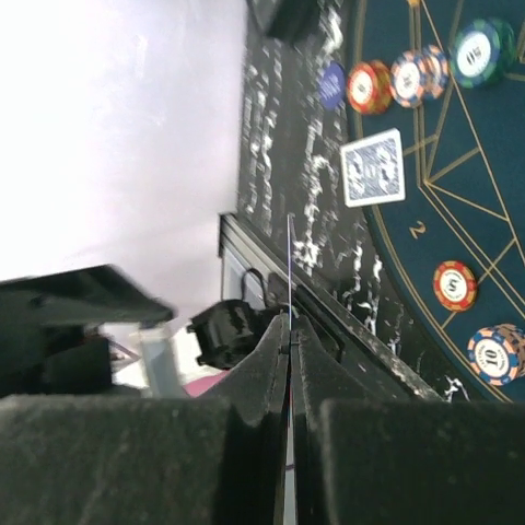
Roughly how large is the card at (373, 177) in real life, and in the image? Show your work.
Actual span: about 6.6 cm
Edges: (370, 136), (375, 204)
Apparent span = sqrt((375 - 370)^2 + (204 - 136)^2) = 68 px
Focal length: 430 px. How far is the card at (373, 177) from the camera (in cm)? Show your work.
Depth = focal length * actual span / apparent span = 430 * 6.6 / 68 = 41.7 cm
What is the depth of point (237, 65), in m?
0.679
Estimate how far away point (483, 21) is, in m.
0.299
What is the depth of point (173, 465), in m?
0.031
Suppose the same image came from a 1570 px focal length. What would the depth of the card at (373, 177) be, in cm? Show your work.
Depth = focal length * actual span / apparent span = 1570 * 6.6 / 68 = 152.4 cm
